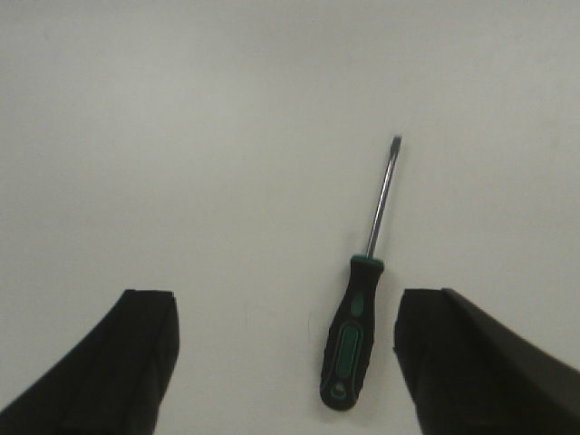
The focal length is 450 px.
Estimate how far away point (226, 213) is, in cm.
38.3
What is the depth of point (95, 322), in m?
0.384
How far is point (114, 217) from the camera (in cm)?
40.4
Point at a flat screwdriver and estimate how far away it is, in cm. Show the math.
Pixel: (364, 273)
Endpoints: (335, 409), (395, 135)
Size in pixels = √((395 - 335)² + (409 - 135)²) = 280 px
Physical size ≈ 21.0 cm
Depth = focal length × physical size / size in pixels = 450 × 21.0 / 280 = 33.8 cm
